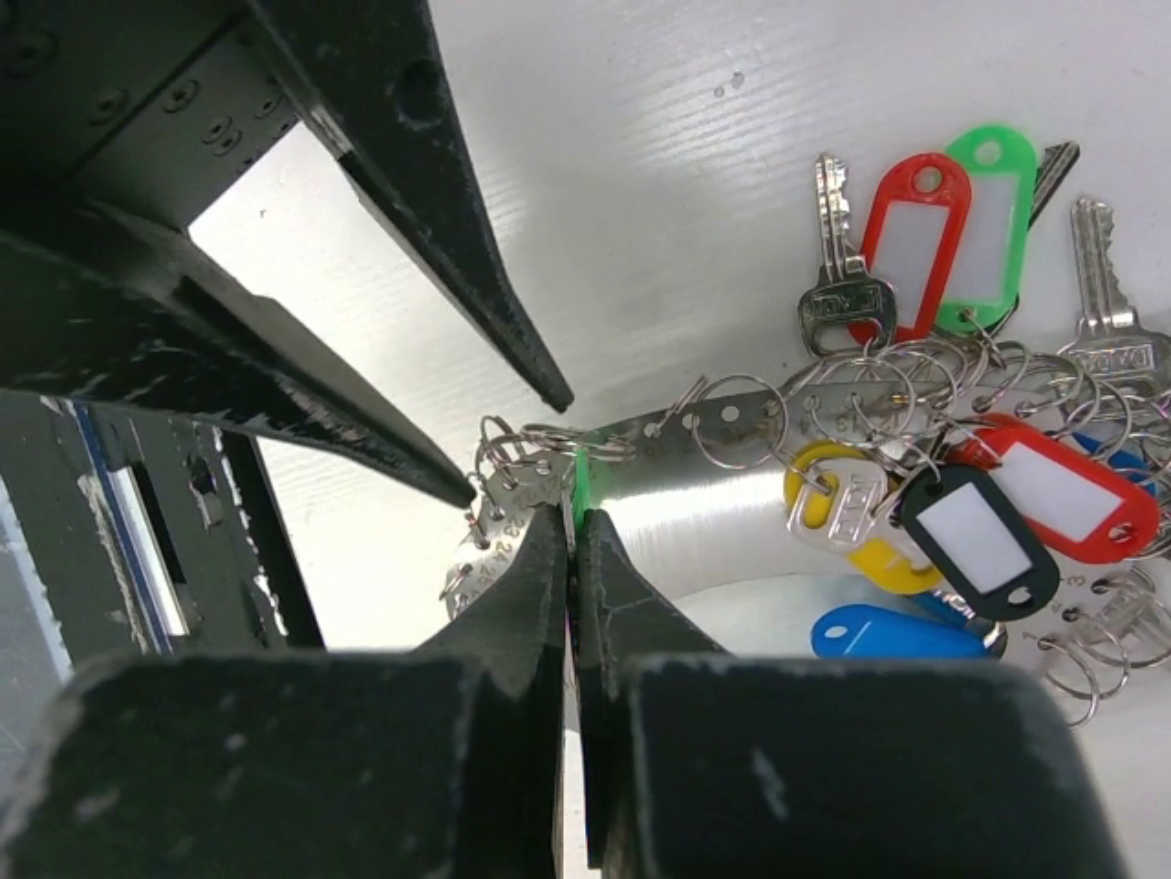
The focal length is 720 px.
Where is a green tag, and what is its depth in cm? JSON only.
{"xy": [998, 156], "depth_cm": 16.9}
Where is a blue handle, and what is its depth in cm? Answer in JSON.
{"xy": [855, 630], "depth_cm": 18.9}
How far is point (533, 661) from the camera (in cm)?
7.3
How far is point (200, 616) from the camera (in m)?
0.275
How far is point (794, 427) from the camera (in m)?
0.169
